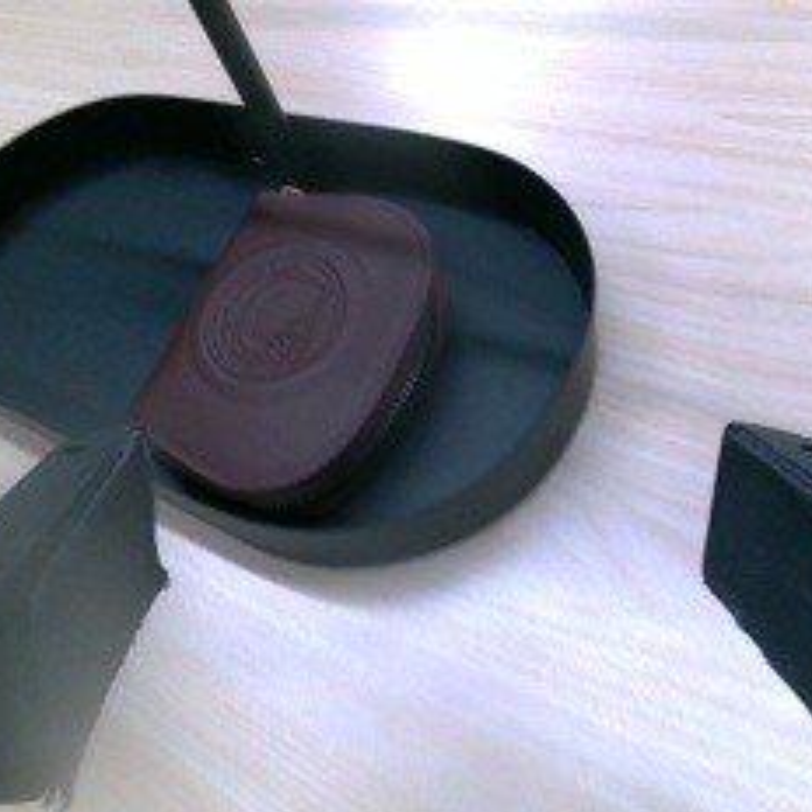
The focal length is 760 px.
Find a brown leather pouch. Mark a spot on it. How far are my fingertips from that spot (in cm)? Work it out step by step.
Where the fingertips would meet: pixel (423, 463), depth: about 11.2 cm
Brown leather pouch: pixel (299, 351), depth: about 23.4 cm
Forward = object depth - fingertip depth = 23.4 - 11.2 = 12.2 cm
Right of the fingertips: about -2.8 cm
Down from the fingertips: about -2.7 cm
Distance = sqrt(forward^2 + right^2 + down^2) = sqrt(12.2^2 + (-2.8)^2 + (-2.7)^2) = 12.8 cm
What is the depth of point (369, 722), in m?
0.203
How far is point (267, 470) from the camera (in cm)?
22.1
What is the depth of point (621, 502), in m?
0.215
